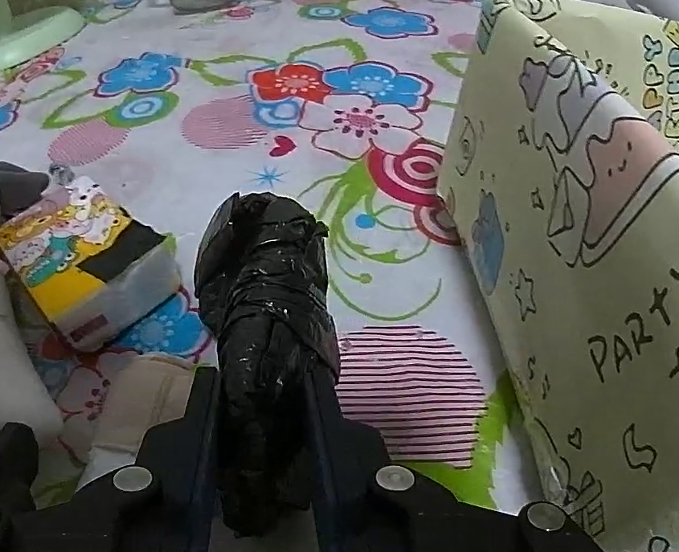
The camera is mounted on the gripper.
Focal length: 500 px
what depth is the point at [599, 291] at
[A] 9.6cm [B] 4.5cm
A
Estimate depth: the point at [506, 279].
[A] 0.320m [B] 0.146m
B
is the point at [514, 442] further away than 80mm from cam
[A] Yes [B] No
A
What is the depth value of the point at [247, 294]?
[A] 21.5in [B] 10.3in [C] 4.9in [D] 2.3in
C
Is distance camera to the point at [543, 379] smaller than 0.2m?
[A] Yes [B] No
A
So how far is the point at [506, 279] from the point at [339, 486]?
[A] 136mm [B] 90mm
B
